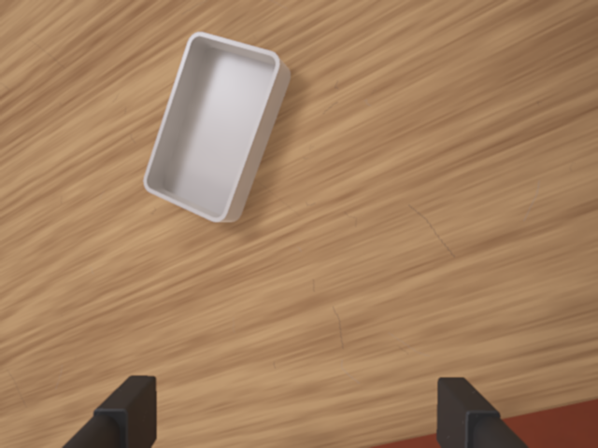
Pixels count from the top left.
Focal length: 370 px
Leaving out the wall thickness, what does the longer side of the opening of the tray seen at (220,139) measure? around 8.3cm
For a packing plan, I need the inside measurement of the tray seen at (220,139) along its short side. around 5.1cm
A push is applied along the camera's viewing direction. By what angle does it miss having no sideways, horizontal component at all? around 19 deg
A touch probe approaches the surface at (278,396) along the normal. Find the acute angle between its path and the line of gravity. around 0 deg
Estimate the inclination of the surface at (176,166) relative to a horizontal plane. around 0 deg
